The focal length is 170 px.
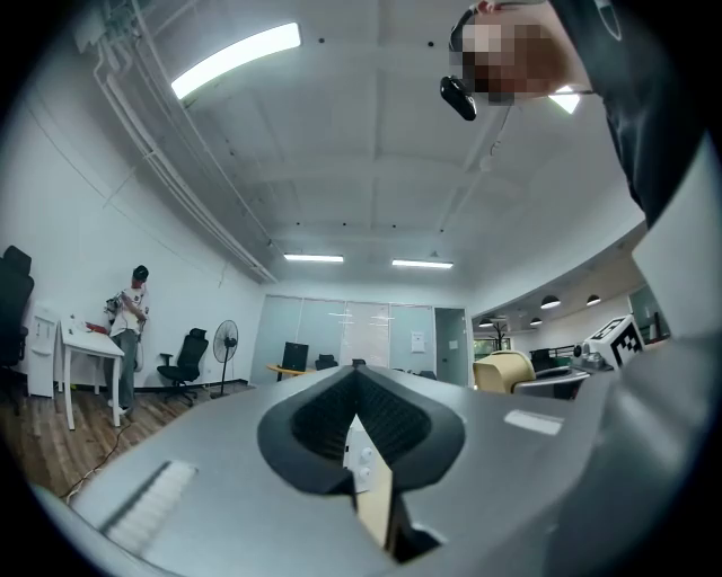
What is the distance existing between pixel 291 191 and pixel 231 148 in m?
1.342

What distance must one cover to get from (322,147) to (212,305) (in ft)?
11.625

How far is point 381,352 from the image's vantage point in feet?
12.882

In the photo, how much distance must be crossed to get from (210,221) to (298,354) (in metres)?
2.716

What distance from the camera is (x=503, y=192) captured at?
244.4 centimetres

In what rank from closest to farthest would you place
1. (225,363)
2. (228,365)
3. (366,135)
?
(366,135)
(225,363)
(228,365)

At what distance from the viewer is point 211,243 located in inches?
107.07

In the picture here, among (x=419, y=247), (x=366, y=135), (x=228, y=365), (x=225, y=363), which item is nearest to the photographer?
(x=366, y=135)

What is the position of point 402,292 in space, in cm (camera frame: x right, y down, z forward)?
(117.9, 15.6, 449.0)

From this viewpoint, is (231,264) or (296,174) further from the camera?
(231,264)

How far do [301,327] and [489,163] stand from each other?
465.0cm

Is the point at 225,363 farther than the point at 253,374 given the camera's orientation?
No

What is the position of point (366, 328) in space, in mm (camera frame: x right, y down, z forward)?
(188, 1044, 4143)

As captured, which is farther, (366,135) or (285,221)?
(285,221)

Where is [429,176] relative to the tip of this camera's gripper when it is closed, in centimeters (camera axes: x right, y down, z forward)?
(120.2, -194.8, 237.2)

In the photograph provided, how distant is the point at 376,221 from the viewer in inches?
143.28

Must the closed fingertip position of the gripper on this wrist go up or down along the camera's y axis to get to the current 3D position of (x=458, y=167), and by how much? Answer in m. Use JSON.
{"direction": "up", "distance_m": 2.050}

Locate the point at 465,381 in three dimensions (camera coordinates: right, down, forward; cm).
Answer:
(282.4, 251.6, 371.1)

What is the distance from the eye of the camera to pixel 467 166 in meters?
2.180

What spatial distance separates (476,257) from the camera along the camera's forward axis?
4219 mm

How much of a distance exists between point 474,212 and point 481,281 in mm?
1892

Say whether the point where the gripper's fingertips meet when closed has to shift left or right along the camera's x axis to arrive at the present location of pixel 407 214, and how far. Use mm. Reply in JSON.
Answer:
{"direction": "right", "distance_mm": 1041}

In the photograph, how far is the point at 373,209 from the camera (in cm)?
331.5

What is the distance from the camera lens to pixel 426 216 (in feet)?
11.088

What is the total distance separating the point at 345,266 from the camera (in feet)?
15.593

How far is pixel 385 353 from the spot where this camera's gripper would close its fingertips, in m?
4.170

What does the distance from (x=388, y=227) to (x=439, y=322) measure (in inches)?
135.06
